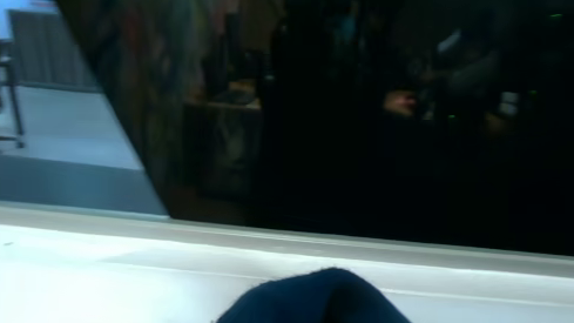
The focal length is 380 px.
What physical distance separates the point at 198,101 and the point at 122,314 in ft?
0.803

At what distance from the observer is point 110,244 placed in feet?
1.251

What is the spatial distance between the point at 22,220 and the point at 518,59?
1.659 ft

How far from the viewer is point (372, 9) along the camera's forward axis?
335 mm

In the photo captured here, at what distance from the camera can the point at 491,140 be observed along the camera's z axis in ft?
1.232

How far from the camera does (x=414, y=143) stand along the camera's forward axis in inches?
14.91

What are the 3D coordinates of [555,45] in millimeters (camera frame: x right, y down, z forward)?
(239, -103, 342)

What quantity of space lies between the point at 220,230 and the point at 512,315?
32.3 centimetres

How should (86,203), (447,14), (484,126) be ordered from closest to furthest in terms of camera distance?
1. (447,14)
2. (484,126)
3. (86,203)

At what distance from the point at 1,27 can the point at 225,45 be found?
202 millimetres

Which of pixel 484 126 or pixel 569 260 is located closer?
pixel 484 126

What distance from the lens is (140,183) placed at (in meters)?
0.397

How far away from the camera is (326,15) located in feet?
1.107

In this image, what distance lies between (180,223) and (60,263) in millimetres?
127

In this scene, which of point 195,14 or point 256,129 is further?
point 256,129

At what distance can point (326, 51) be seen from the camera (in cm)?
34.9

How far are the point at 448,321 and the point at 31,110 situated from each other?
477 mm

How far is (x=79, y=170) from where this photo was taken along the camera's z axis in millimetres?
392

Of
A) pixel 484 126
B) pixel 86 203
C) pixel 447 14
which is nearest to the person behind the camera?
pixel 447 14

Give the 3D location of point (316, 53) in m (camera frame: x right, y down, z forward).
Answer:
(0.026, -0.097, 0.349)

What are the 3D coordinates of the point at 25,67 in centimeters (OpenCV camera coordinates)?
(-24.5, -8.8, 35.7)

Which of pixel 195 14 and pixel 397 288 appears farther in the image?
pixel 397 288

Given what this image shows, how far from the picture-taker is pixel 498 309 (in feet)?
1.286
